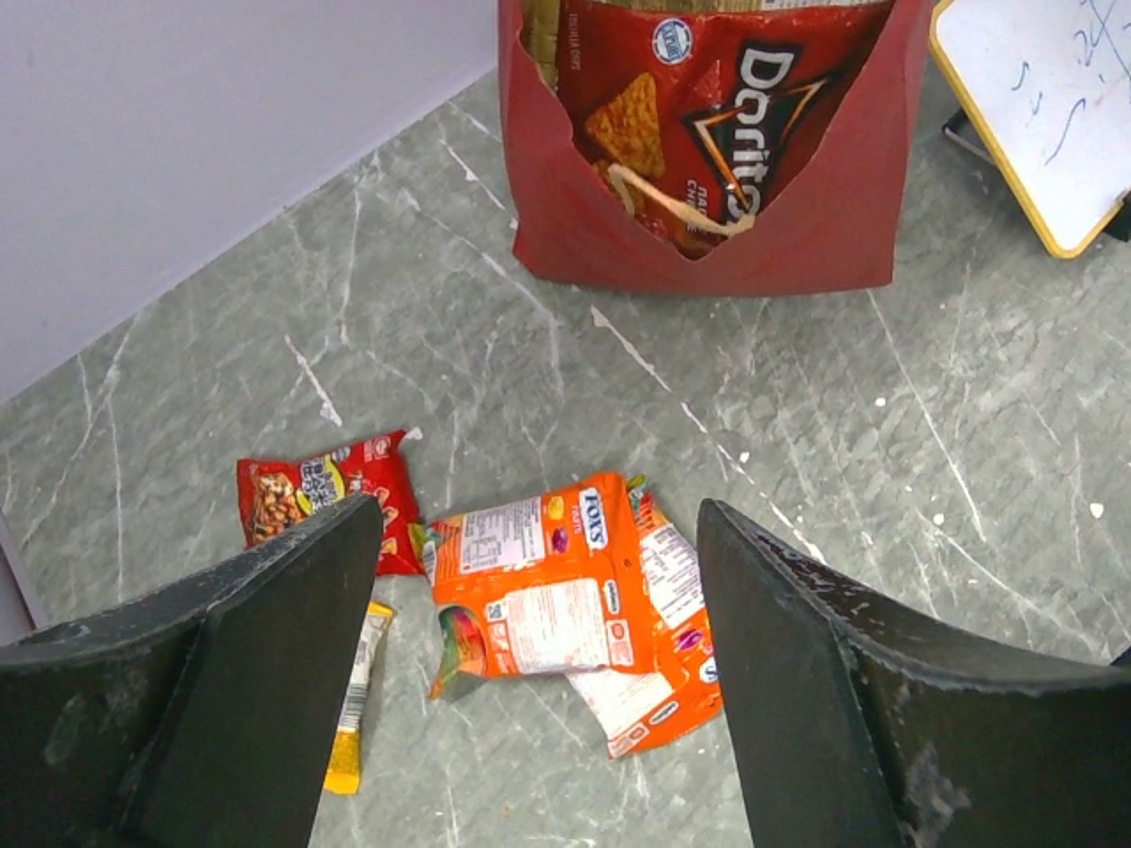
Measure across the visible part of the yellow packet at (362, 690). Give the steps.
True size ≈ 13.0 cm
Opposite edges: (340, 794), (382, 604)
Size in pixels = √((382 - 340)² + (794 - 604)²) = 195 px
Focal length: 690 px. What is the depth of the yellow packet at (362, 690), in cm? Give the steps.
Depth = focal length · true size / size in pixels = 690 · 13.0 / 195 = 46.0 cm
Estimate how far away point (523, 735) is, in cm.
47.8
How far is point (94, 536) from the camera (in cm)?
56.6
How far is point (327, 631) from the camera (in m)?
0.119
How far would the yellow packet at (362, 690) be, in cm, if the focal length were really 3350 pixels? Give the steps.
Depth = focal length · true size / size in pixels = 3350 · 13.0 / 195 = 223.3 cm
